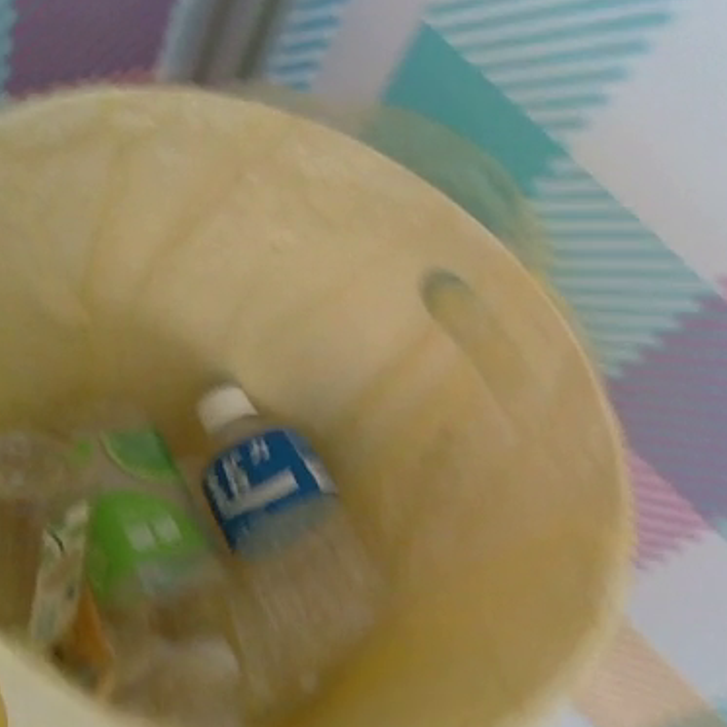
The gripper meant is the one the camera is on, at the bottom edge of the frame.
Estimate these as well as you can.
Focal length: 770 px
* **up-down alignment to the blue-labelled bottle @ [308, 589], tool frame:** 19cm down
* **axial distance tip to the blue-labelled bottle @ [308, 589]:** 25cm
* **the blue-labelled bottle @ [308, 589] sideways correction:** 4cm left
